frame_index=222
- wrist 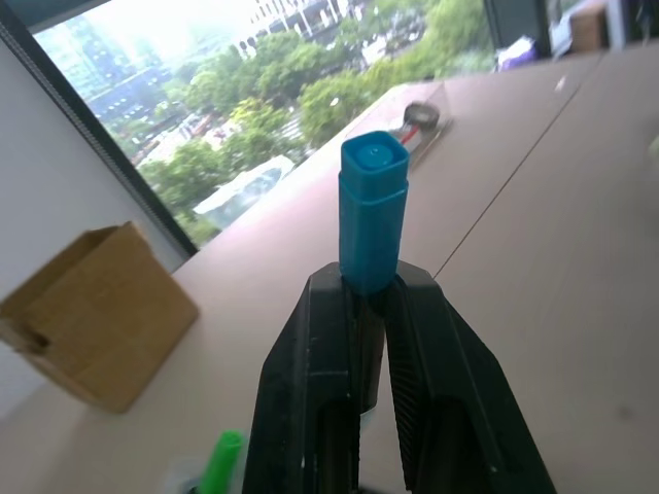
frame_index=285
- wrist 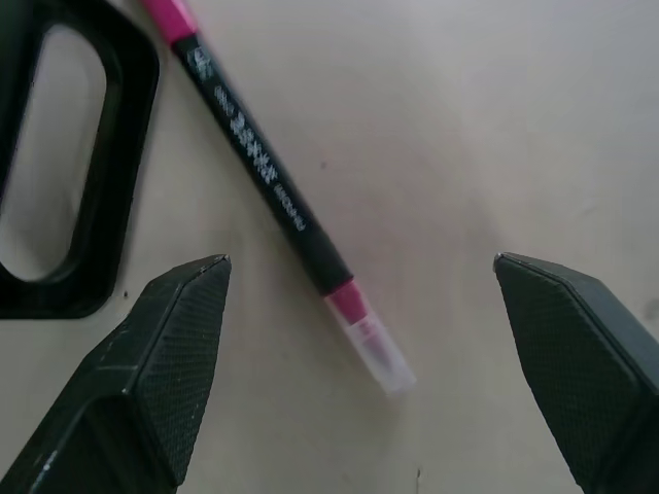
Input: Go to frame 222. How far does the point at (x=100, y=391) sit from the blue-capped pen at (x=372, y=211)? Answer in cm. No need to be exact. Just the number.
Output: 42
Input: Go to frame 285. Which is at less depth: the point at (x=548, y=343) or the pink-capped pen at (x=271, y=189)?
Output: point at (x=548, y=343)
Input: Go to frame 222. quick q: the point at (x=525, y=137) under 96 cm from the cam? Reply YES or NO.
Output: YES
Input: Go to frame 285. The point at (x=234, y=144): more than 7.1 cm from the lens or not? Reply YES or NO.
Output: YES
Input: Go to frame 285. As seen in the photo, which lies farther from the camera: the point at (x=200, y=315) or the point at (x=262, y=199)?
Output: point at (x=262, y=199)
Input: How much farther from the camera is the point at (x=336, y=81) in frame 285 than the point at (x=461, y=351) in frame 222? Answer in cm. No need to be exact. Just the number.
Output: 5
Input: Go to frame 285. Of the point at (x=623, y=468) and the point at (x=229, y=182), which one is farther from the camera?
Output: point at (x=229, y=182)
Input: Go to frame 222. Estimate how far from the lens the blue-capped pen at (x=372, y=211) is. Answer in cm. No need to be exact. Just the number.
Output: 7
